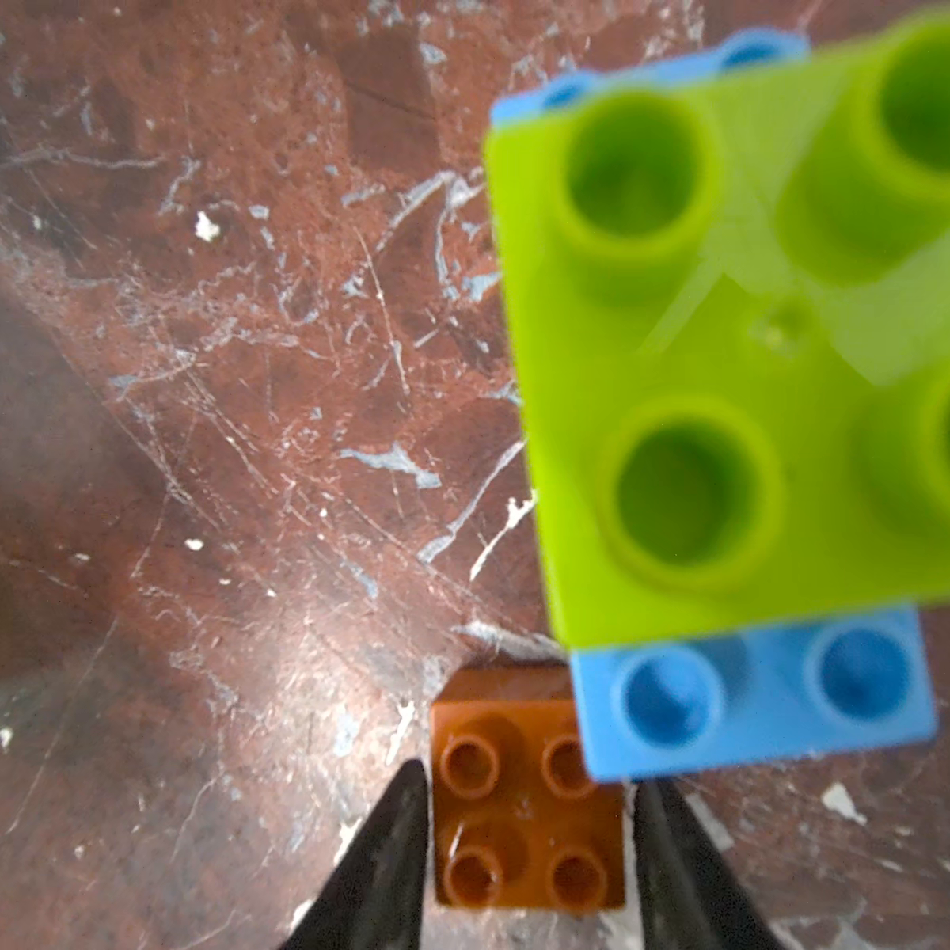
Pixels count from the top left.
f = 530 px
### distance from fingertips to the orange brick near (527, 822) in metres? No need to be exact.
Approximately 0.01 metres.

